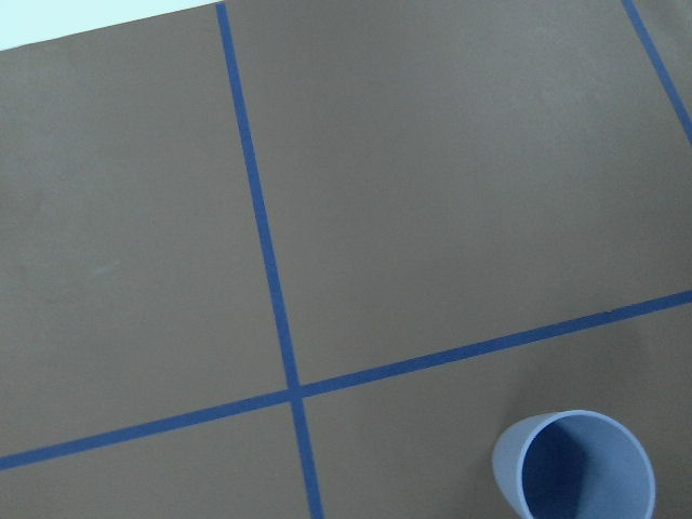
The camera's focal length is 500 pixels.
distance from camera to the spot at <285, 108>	474 millimeters
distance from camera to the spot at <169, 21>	504 millimeters
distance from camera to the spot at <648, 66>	477 millimeters
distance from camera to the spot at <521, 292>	423 millimeters
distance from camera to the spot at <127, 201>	453 millimeters
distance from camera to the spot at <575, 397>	401 millimeters
